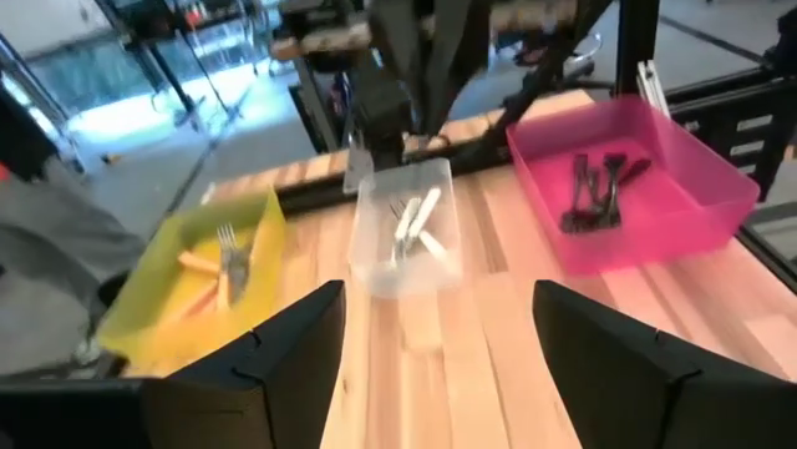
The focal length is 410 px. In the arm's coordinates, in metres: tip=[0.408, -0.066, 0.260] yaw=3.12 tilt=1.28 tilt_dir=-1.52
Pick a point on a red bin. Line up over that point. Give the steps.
Red bin: pixel (697, 231)
Spot straight below the gripper: below the picture
Gap right in the picture ≈ 0.230 m
Gap up in the picture ≈ 0.233 m
Picture right, in the arm's axes = (cos(yaw), sin(yaw)) = (cos(3.12), sin(3.12)) = (-1.000, 0.022)
Picture up, in the arm's axes = (-sin(yaw), cos(yaw)) = (-0.022, -1.000)
Move = gap right × picture right + gap up × picture up = 0.230 × (-1.000, 0.022) + 0.233 × (-0.022, -1.000) = (-0.235, -0.228) m
Goal = tip + move = (0.408, -0.066) + (-0.235, -0.228) = (0.173, -0.294) m
Distance to move = √((-0.235)² + (-0.228)²) = 0.327 m
Lined up before the move (within 0.02 m)? 0.327 ≥ 0.02, so no
